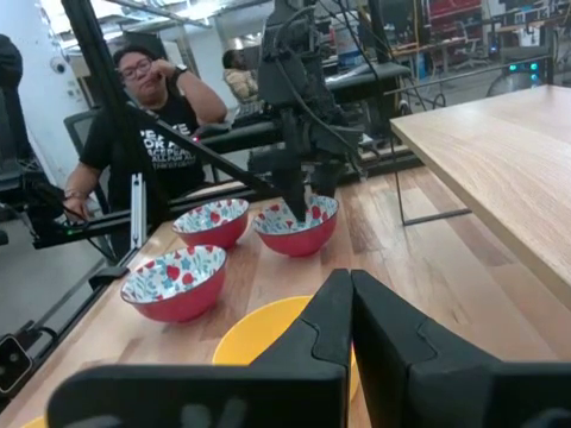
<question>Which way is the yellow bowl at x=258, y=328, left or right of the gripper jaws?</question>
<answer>left</answer>
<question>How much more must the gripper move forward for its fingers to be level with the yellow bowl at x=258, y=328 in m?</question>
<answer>~0.186m</answer>
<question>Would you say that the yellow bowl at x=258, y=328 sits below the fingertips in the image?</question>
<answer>yes</answer>
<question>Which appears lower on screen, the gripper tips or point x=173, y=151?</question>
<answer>the gripper tips</answer>
